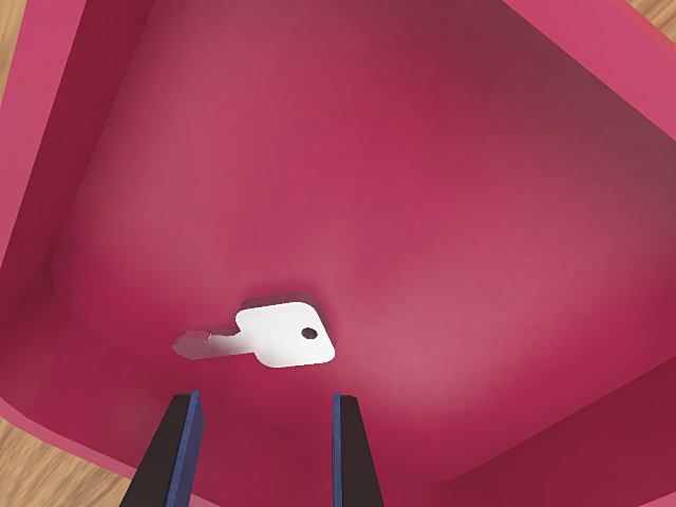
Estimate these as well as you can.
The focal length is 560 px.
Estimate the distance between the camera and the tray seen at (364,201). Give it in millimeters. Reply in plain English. Around 110 mm.
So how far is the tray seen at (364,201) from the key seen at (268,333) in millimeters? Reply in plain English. 42 mm or so.
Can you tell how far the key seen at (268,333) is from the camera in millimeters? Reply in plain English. Looks like 132 mm.
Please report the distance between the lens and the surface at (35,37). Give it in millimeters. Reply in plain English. It's 69 mm away.
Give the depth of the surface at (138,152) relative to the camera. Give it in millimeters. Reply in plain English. I'd say 110 mm.
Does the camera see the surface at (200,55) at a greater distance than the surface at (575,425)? No
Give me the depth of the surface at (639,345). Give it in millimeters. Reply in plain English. I'd estimate 123 mm.
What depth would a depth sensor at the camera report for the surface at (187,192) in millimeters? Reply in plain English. Roughly 115 mm from the viewpoint.
